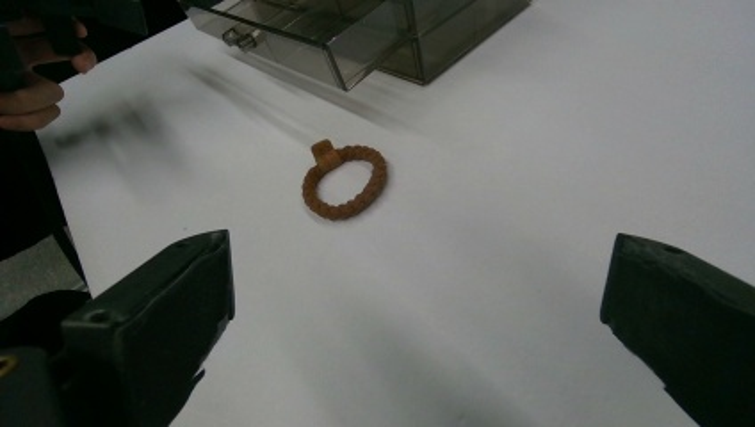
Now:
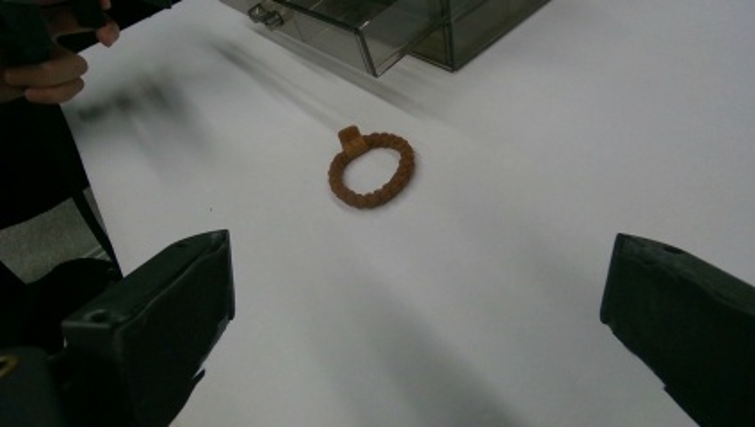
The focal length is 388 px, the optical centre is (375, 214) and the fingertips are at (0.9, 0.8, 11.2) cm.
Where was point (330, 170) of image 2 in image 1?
[304, 184]
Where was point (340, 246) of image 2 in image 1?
[315, 257]
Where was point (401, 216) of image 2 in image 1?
[376, 225]
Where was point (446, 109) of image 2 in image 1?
[418, 120]
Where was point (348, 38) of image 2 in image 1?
[316, 54]
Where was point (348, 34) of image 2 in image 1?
[316, 50]
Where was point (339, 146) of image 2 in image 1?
[312, 160]
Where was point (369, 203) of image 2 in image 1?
[342, 214]
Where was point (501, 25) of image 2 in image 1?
[469, 40]
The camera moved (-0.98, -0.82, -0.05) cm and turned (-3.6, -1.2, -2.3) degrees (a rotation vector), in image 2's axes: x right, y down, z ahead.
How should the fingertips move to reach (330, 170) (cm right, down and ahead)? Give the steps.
In image 1: (304, 184)
Lens distortion: small
With the camera's turn undone = (304, 184) rotated by (3.6, 1.2, 2.3) degrees = (314, 157)
Disparity in x = 314 - 330 = -16 px
Pixels from centre = 314 - 375 = -61 px
Depth = (focal length * move right - pixels from centre * move ahead) / disparity = (388 * (-0.98) - (-61) * (-0.05)) / (-16) = (-380.24 - 3.05) / (-16) = -383.29 / (-16) = 24.0 cm
Right of the camera = (x - centre x) * depth / focal length = (330 - 375) * 24.0 / 388 = -2.8 cm
Down from the camera = (y - centre y) * depth / focal length = (170 - 214) * 24.0 / 388 = -2.7 cm
From the fingertips = (right, down, depth) - fingertips = (-2.8, -2.7, 24.0) - (0.9, 0.8, 11.2) = (-3.7, -3.5, 12.8) cm
Between the fingers? no
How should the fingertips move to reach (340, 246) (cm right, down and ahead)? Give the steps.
In image 1: (315, 257)
Lens distortion: small
With the camera's turn undone = (315, 257) rotated by (3.6, 1.2, 2.3) degrees = (322, 230)
Disparity in x = 322 - 340 = -18 px
Pixels from centre = 322 - 375 = -53 px
Depth = (focal length * move right - pixels from centre * move ahead) / disparity = (388 * (-0.98) - (-53) * (-0.05)) / (-18) = (-380.24 - 2.65) / (-18) = -382.89 / (-18) = 21.3 cm
Right of the camera = (x - centre x) * depth / focal length = (340 - 375) * 21.3 / 388 = -1.9 cm
Down from the camera = (y - centre y) * depth / focal length = (246 - 214) * 21.3 / 388 = 1.8 cm
From the fingertips = (right, down, depth) - fingertips = (-1.9, 1.8, 21.3) - (0.9, 0.8, 11.2) = (-2.8, 1.0, 10.1) cm
Between the fingers? no
